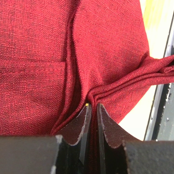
What's the distance to the napkin seen at (x=10, y=54) from the camera position in mm?
105 mm
The napkin seen at (x=10, y=54), left of the hand or right of it?
left
